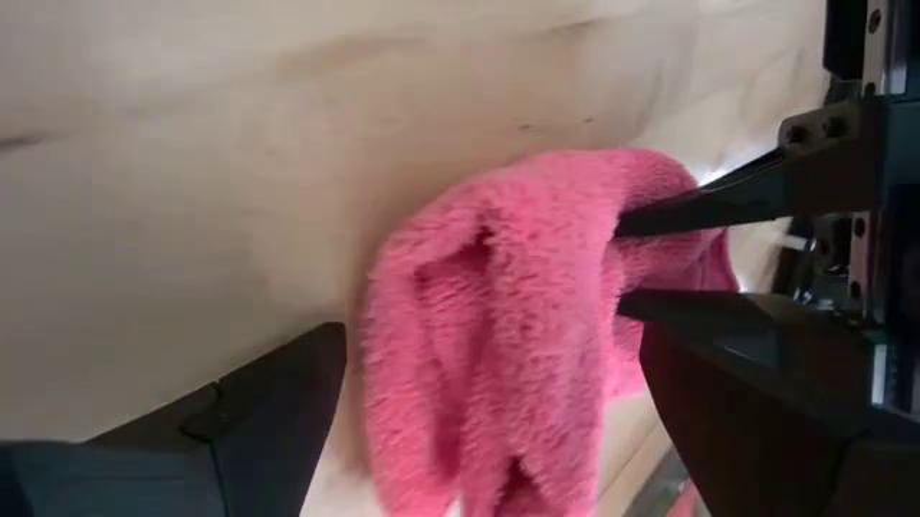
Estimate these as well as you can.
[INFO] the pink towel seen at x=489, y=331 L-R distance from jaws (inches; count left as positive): 0.1
